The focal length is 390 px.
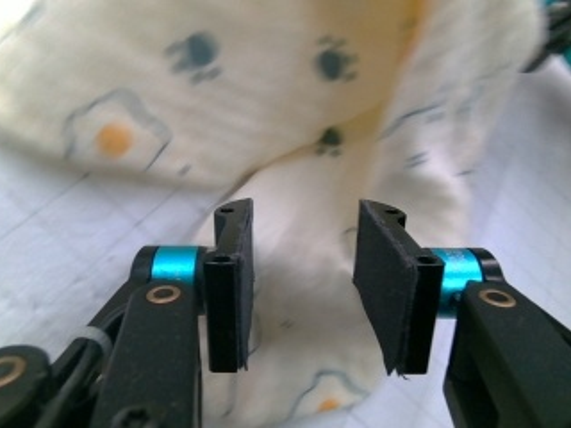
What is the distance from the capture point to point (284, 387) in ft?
0.337

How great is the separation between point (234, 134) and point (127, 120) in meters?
0.041

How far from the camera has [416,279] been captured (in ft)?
0.244

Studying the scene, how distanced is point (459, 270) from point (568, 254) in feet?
0.637

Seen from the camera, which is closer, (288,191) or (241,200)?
(241,200)

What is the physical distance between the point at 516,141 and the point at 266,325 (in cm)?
22.4

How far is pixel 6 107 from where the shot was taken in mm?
121

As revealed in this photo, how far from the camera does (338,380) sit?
0.373 feet

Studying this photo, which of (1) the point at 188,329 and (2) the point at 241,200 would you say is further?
(2) the point at 241,200

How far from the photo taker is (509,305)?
0.232 ft

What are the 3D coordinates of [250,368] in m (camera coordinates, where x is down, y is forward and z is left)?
(0.041, 0.102, 0.009)

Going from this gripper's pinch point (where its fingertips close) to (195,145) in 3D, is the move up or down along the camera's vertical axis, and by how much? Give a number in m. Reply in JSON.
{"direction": "up", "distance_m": 0.034}

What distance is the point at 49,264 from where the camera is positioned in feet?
0.359

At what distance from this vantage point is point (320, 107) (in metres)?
0.166

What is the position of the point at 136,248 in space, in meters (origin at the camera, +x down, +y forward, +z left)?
(0.011, 0.122, 0.048)

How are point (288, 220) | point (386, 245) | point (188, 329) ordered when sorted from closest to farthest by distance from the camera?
point (188, 329)
point (386, 245)
point (288, 220)

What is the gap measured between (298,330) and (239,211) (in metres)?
0.044

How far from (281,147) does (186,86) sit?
0.045m

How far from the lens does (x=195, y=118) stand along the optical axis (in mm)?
151

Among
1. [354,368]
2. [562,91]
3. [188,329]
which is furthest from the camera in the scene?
[562,91]

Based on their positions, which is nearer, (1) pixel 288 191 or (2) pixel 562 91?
(1) pixel 288 191

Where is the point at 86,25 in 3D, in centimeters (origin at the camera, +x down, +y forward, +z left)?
(-7.4, 14.7, 7.8)

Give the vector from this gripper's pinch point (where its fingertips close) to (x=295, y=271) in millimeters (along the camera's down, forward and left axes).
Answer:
(11, 11, 1)

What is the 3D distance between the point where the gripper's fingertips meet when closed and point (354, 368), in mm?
43

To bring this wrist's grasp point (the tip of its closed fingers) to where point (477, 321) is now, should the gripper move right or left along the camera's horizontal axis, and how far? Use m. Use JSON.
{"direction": "right", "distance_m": 0.028}

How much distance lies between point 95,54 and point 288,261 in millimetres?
107

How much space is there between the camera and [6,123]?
0.120m
